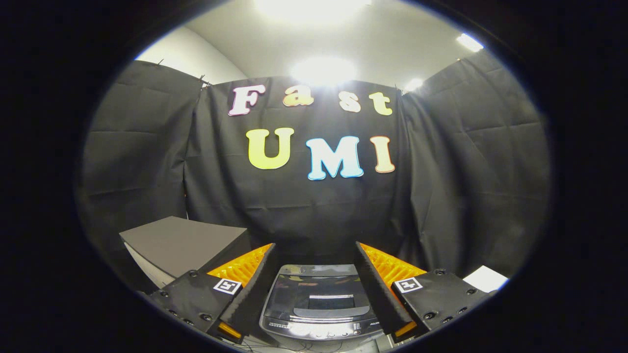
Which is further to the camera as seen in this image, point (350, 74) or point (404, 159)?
point (350, 74)

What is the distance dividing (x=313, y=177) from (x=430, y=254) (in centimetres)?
92.7

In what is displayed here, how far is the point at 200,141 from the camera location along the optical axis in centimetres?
85.5

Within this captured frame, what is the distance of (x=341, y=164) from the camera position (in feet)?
3.345

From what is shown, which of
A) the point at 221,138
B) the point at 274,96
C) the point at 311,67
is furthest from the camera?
the point at 311,67

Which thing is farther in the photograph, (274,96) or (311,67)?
(311,67)

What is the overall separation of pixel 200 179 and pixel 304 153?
2.380ft

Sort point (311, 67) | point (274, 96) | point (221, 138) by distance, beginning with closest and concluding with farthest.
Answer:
point (221, 138), point (274, 96), point (311, 67)

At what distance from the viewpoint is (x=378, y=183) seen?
3.417 ft

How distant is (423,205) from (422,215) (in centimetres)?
7.4

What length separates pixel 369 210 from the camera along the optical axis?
3.364ft

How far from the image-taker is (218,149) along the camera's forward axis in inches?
35.76

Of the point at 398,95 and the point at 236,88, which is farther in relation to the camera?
the point at 398,95

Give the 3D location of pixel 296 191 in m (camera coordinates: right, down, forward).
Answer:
(-0.134, 0.058, 0.986)

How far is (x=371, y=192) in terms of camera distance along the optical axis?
1.032 metres

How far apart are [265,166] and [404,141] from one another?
101.0cm

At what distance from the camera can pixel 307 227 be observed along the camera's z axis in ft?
3.188

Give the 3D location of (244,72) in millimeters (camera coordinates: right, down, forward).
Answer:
(-1282, -2206, 1914)

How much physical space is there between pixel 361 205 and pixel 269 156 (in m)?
0.704

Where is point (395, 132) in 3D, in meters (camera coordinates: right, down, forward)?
(0.600, -0.448, 1.080)

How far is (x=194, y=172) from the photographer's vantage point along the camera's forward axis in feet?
2.705

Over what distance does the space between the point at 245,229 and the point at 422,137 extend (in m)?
1.197

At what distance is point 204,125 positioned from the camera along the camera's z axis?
2.869 feet
